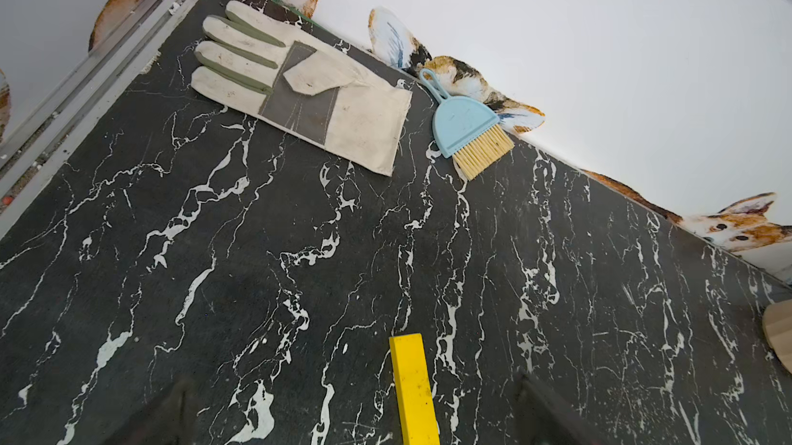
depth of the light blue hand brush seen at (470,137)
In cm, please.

Looks like 43.7 centimeters.

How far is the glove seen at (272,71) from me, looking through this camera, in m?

Somewhere near 0.375 meters.

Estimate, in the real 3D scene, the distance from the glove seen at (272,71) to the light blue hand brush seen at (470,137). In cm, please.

roughly 26.6 centimeters

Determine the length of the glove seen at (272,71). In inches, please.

Approximately 9.6 inches.

